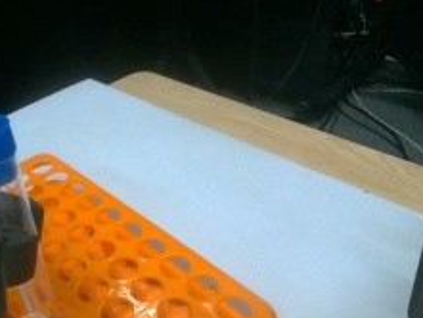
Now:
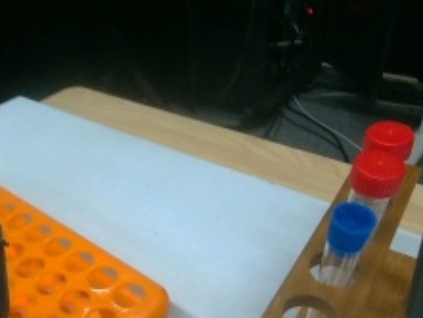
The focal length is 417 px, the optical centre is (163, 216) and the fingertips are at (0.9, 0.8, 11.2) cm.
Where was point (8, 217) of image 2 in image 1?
[95, 211]
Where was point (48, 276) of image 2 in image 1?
[143, 280]
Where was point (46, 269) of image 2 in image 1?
[141, 272]
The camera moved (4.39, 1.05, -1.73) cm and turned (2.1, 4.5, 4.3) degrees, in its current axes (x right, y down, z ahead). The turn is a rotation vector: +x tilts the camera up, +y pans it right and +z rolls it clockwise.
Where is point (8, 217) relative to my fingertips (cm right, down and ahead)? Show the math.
Same point in image 1: (95, 211)
Lens distortion: small
Without the rotation = (95, 211) rotated by (-2.1, -4.5, -4.3) degrees = (61, 233)
Disparity in x = 61 - 8 = 53 px
Pixels from centre = 61 - 163 = -102 px
Depth = (focal length * move right - pixels from centre * move ahead) / disparity = (417 * 4.39 - (-102) * (-1.73)) / 53 = (1830.63 - 176.46) / 53 = 1654.17 / 53 = 31.2 cm
Right of the camera = (x - centre x) * depth / focal length = (8 - 163) * 31.2 / 417 = -11.6 cm
Down from the camera = (y - centre y) * depth / focal length = (217 - 216) * 31.2 / 417 = 0.1 cm
From the fingertips = (right, down, depth) - fingertips = (-11.6, 0.1, 31.2) - (0.9, 0.8, 11.2) = (-12.5, -0.7, 20.0) cm
If I closed now, would that point be between the fingertips? no
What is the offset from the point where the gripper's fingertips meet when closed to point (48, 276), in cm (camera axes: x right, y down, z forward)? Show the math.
Same point in image 1: (143, 280)
Lens distortion: small
Without the rotation = (143, 280) rotated by (-2.1, -4.5, -4.3) degrees = (115, 299)
Disparity in x = 115 - 48 = 67 px
Pixels from centre = 115 - 163 = -48 px
Depth = (focal length * move right - pixels from centre * move ahead) / disparity = (417 * 4.39 - (-48) * (-1.73)) / 67 = (1830.63 - 83.04) / 67 = 1747.59 / 67 = 26.1 cm
Right of the camera = (x - centre x) * depth / focal length = (48 - 163) * 26.1 / 417 = -7.2 cm
Down from the camera = (y - centre y) * depth / focal length = (276 - 216) * 26.1 / 417 = 3.8 cm
From the fingertips = (right, down, depth) - fingertips = (-7.2, 3.8, 26.1) - (0.9, 0.8, 11.2) = (-8.1, 3.0, 14.9) cm
If I closed now, would that point be between the fingertips? no
